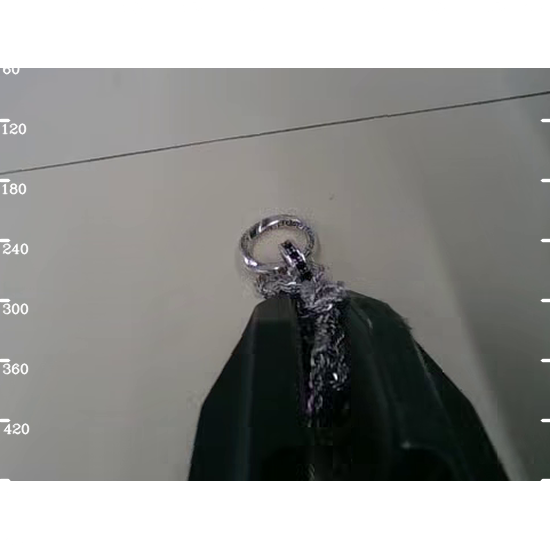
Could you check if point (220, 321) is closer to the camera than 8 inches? yes
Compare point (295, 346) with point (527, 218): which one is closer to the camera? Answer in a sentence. Of point (295, 346) and point (527, 218), the camera is closer to point (295, 346).
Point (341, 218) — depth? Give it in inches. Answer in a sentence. From the lens, point (341, 218) is about 4.7 inches away.
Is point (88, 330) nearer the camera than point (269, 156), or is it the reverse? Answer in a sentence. From the camera's viewpoint, the closer of point (88, 330) and point (269, 156) is point (88, 330).
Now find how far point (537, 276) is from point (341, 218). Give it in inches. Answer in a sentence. The Euclidean distance from point (341, 218) to point (537, 276) measures 1.9 inches.
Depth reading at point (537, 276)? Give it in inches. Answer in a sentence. Point (537, 276) sits 4.1 inches from the camera.
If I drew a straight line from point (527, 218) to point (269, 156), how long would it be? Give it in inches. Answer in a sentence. The Euclidean distance from point (527, 218) to point (269, 156) measures 2.9 inches.
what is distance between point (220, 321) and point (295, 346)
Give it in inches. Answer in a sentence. Taking depth into account, point (220, 321) and point (295, 346) are 1.4 inches apart.
